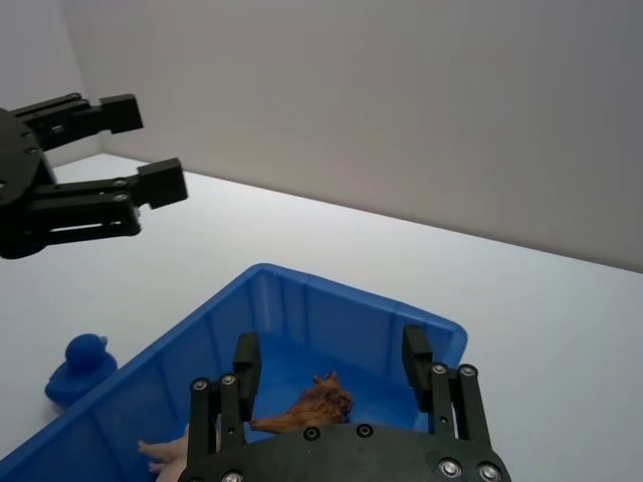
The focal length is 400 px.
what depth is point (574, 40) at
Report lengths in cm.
37.6 cm.
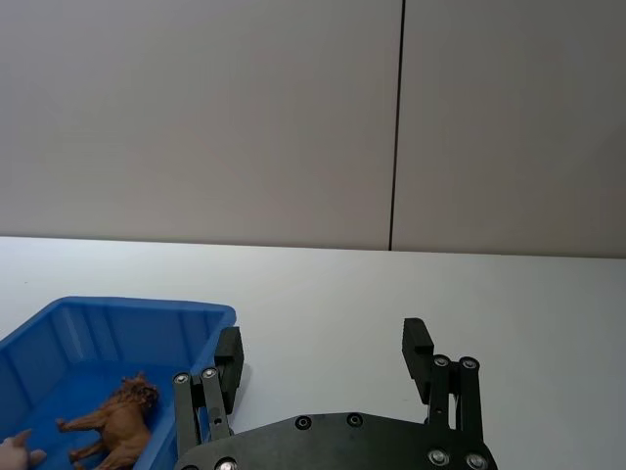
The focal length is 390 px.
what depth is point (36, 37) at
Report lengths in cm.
53.4 cm.
